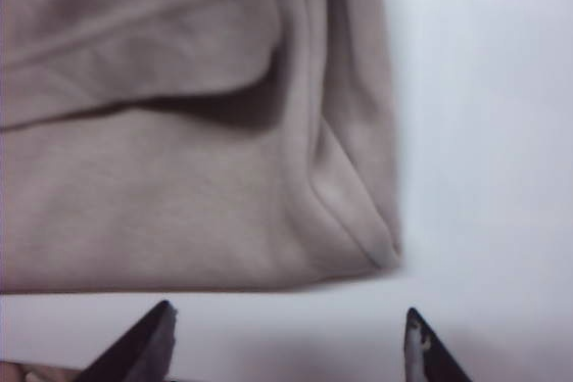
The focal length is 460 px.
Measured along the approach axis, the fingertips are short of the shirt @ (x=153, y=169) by 0.063 meters.
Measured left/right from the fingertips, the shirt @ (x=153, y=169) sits 0.052 meters left.
